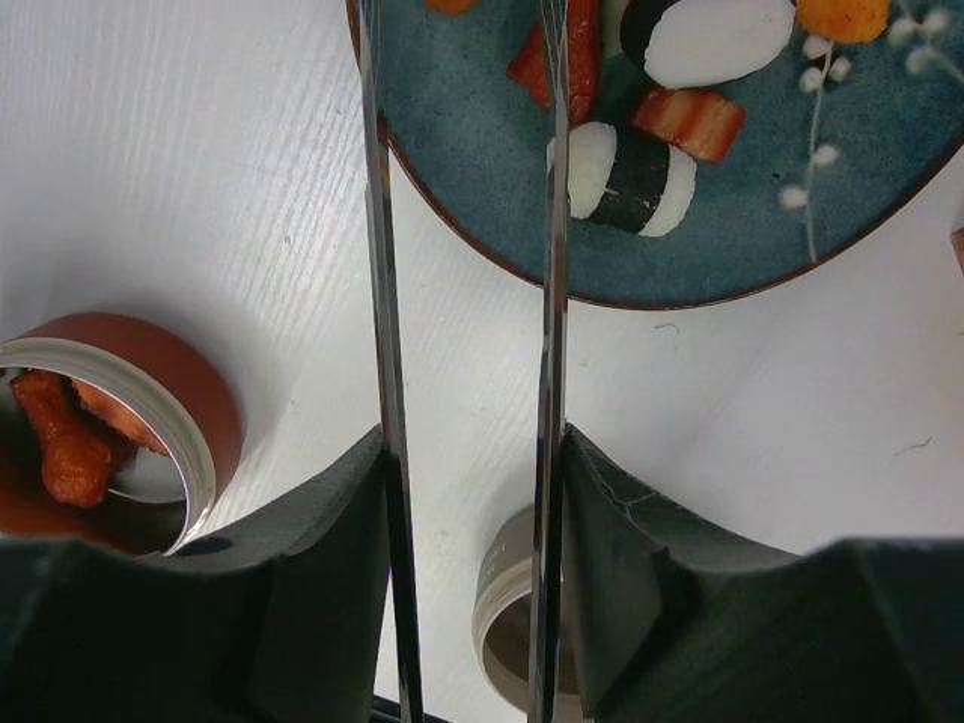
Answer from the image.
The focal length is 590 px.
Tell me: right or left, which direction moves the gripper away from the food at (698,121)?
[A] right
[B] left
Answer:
[B] left
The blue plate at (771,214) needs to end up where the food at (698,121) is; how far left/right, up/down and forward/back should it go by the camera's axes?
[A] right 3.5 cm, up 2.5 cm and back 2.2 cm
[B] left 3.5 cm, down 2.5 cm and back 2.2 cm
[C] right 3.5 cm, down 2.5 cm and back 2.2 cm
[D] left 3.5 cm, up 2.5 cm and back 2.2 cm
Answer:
[D] left 3.5 cm, up 2.5 cm and back 2.2 cm
